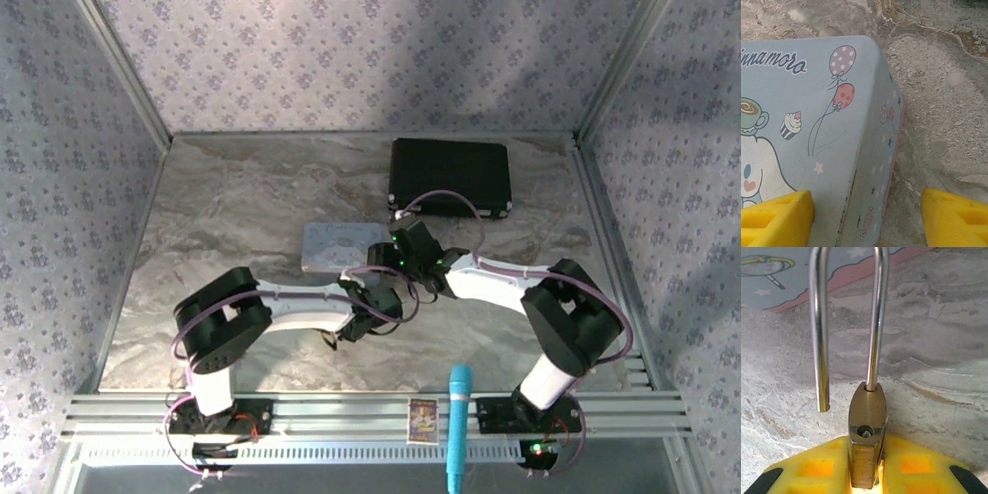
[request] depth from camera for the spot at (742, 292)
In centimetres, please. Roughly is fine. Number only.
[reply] 9
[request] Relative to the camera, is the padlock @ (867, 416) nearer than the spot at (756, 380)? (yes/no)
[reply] yes
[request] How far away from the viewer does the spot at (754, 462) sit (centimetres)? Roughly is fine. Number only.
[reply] 14
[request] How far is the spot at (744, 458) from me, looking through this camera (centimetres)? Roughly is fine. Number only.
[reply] 14
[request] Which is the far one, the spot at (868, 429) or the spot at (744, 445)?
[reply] spot at (744, 445)
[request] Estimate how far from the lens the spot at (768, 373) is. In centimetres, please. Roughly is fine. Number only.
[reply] 12
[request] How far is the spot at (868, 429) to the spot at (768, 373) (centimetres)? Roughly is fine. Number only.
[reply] 8
